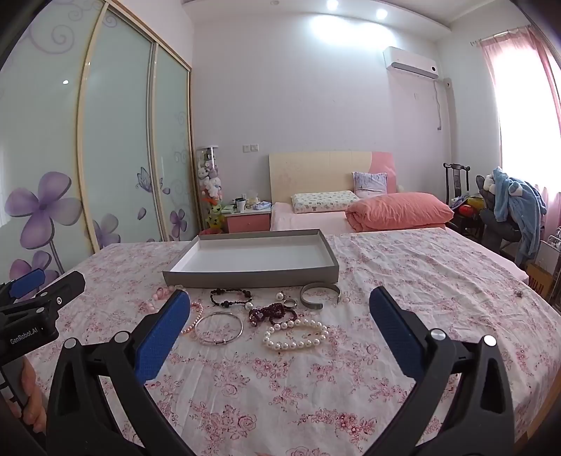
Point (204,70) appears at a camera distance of 196.2 cm.
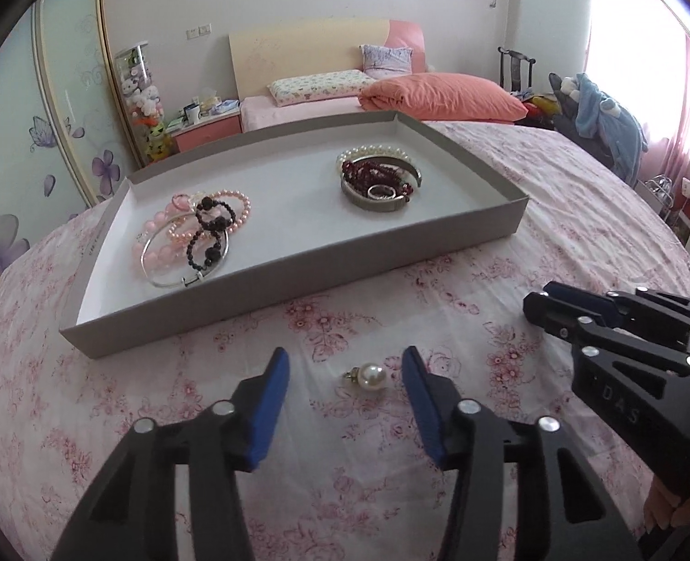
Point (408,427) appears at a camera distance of 10.7 cm.
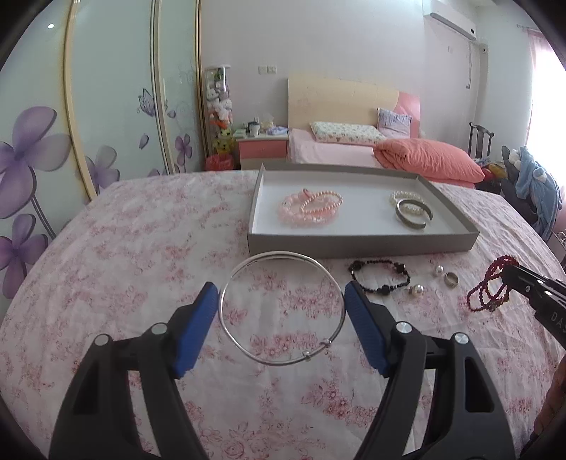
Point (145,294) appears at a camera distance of 18.7 cm.
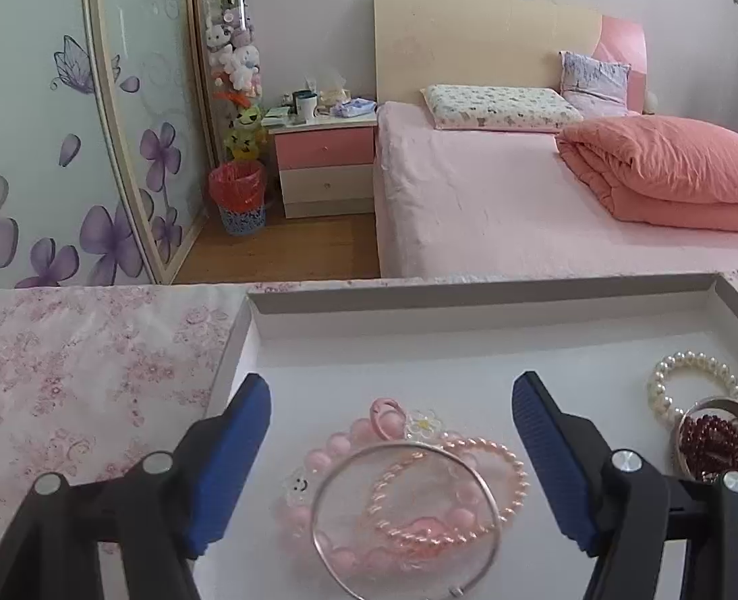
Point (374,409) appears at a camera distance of 18.4 cm.
